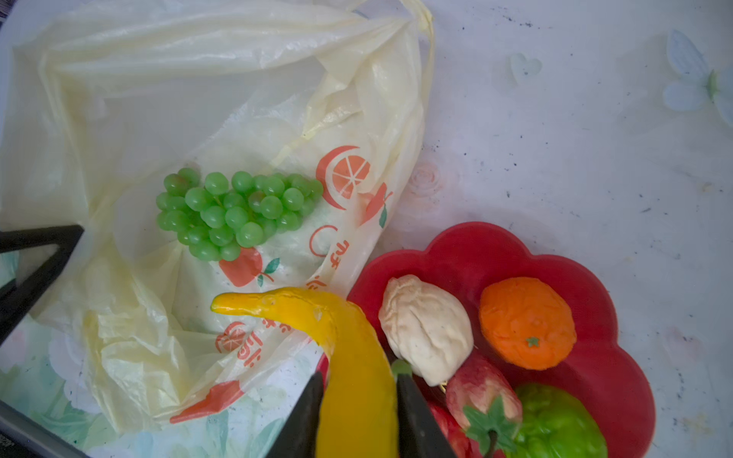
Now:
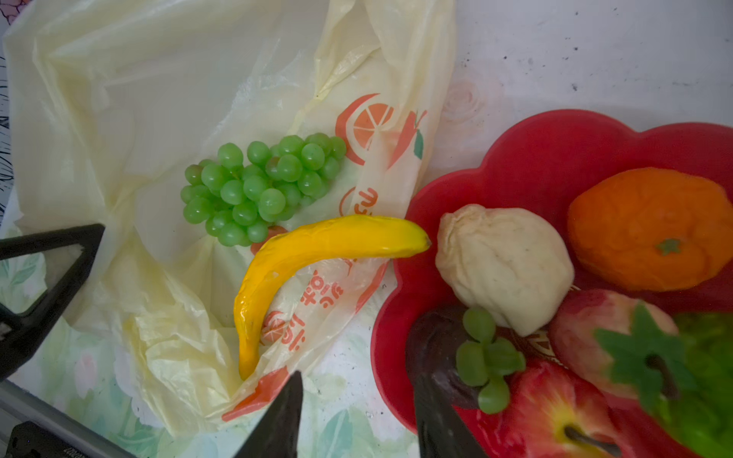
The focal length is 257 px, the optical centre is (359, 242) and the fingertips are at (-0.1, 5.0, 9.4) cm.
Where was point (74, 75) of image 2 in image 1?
[76, 87]
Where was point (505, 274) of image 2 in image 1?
[424, 342]
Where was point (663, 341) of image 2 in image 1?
[502, 424]
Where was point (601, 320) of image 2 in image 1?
[473, 398]
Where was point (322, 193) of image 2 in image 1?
[296, 226]
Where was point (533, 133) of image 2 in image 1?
[466, 235]
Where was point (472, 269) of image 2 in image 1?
[402, 332]
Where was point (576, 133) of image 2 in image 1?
[494, 242]
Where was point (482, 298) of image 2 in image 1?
[405, 355]
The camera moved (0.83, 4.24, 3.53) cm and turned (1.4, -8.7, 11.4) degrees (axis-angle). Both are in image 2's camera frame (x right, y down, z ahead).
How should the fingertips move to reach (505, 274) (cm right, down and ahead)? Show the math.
In image 1: (424, 342)
Lens distortion: small, but non-square pixels can throw off triangulation
Depth by eye ≈ 13.6 cm
Right of the camera = (x − centre x) × depth ÷ focal length = (505 − 359) × 13.6 ÷ 257 = 7.7 cm
Down from the camera = (y − centre y) × depth ÷ focal length = (274 − 242) × 13.6 ÷ 257 = 1.7 cm
From the fingertips = (right, down, depth) − fingertips = (7.7, 1.7, 13.6) − (-0.1, 5.0, 9.4) = (7.8, -3.3, 4.2) cm
Would closing now pinch that exact spot? no
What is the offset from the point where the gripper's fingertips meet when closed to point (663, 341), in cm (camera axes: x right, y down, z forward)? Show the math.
In image 1: (502, 424)
Lens distortion: small, but non-square pixels can throw off triangulation
Depth by eye ≈ 11.6 cm
Right of the camera ≈ 13.8 cm
Down from the camera ≈ 4.1 cm
From the fingertips = (right, down, depth) − fingertips = (13.8, 4.1, 11.6) − (-0.1, 5.0, 9.4) = (13.9, -0.9, 2.2) cm
Would closing now pinch that exact spot? no
